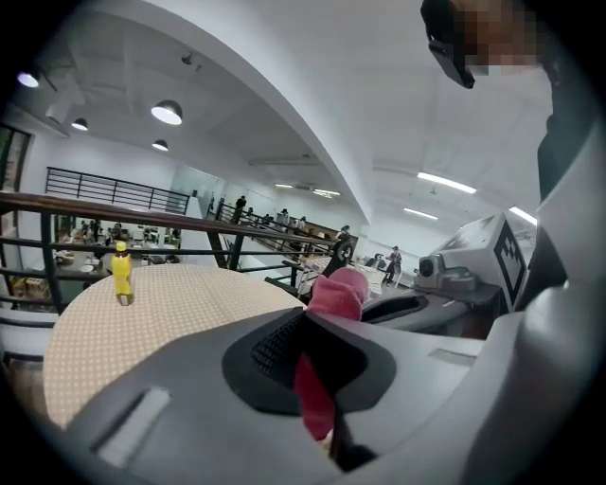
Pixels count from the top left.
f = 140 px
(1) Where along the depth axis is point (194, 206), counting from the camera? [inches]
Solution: 192.2 in, roughly.
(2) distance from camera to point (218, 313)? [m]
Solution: Somewhere near 0.460 m.
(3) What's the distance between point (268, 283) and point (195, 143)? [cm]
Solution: They're about 661.2 cm apart.
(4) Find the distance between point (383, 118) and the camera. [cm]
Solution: Approximately 220.5 cm.
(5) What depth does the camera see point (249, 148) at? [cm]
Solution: That's 516.2 cm.
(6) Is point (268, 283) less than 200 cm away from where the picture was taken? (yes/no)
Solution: Yes.
